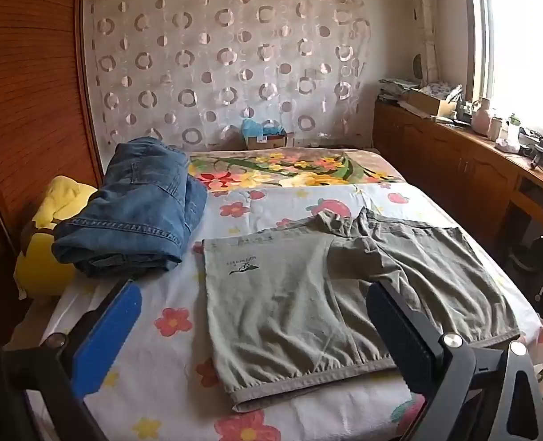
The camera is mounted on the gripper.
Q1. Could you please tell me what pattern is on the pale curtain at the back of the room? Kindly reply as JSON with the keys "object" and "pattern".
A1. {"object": "curtain", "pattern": "circles and dots"}

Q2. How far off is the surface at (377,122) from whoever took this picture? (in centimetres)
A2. 218cm

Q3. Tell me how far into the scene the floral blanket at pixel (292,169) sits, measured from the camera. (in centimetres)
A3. 136cm

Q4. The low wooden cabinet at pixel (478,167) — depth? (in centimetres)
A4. 117cm

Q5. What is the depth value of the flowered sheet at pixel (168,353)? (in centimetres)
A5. 24cm

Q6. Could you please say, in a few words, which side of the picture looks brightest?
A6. The upper right side.

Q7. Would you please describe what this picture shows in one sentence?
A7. A gripper's two dark arms with blue pads reach towards a grey-green garment spread on a flower-patterned sheet, with folded denim to the left and a wooden cabinet to the right.

